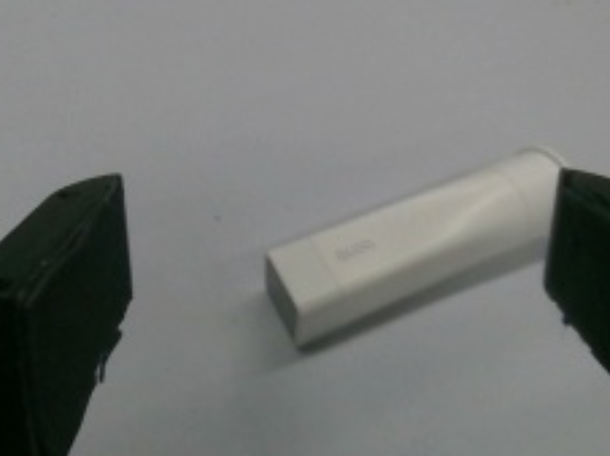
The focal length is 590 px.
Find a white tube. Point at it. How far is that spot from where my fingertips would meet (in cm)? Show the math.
Where the fingertips would meet: pixel (328, 211), depth ≈ 11.4 cm
White tube: pixel (406, 241), depth ≈ 15.2 cm
Forward = object depth − fingertip depth = 15.2 − 11.4 = 3.8 cm
Right of the fingertips ≈ 2.3 cm
Down from the fingertips ≈ 1.0 cm
Straight-line distance = √(forward² + right² + down²) = √(3.8² + 2.3² + 1.0²) = 4.6 cm
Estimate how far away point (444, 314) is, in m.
0.160
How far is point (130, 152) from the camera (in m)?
0.194
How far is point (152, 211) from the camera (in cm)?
17.8
